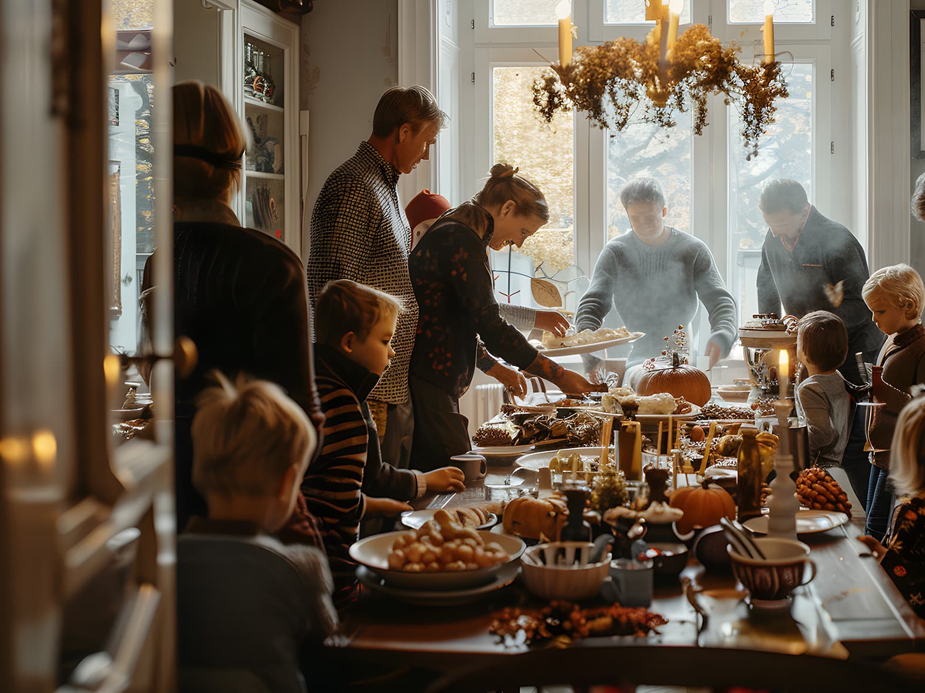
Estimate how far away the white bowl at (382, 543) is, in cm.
130.2
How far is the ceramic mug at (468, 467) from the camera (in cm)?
211.5
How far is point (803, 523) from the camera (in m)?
1.71
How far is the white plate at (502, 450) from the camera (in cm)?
231.4
